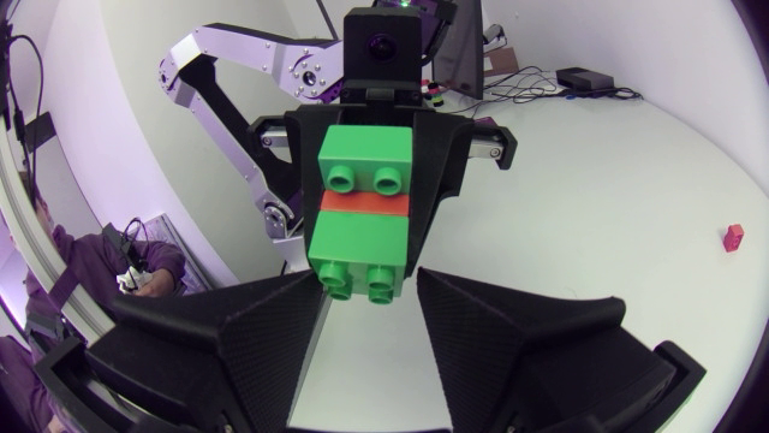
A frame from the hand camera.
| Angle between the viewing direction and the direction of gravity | 59° |
